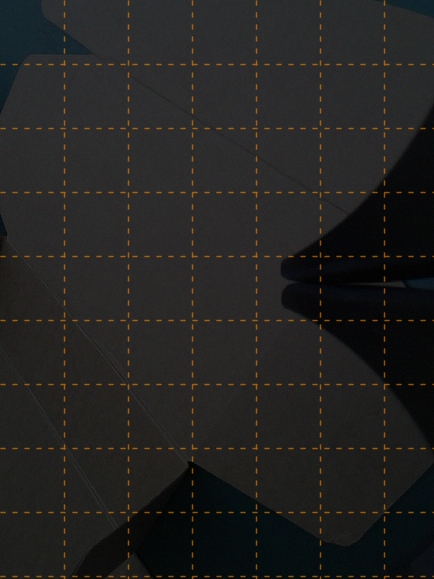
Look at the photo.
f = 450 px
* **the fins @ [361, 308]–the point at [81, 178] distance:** 34.0 cm
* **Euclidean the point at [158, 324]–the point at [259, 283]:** 8.6 cm
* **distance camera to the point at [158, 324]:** 32.3 cm
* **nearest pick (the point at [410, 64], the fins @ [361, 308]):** the fins @ [361, 308]
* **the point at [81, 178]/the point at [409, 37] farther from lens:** the point at [81, 178]
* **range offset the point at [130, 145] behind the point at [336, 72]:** 9.5 cm
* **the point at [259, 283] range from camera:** 27.6 cm
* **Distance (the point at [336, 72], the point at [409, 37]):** 3.8 cm
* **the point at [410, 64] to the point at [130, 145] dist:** 19.8 cm
